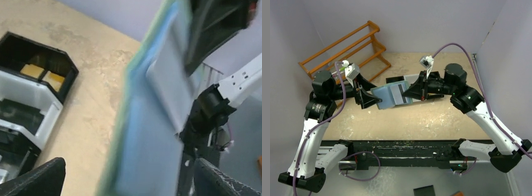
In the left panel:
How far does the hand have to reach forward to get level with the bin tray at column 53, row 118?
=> 286 millimeters
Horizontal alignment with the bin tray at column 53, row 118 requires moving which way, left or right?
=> Left
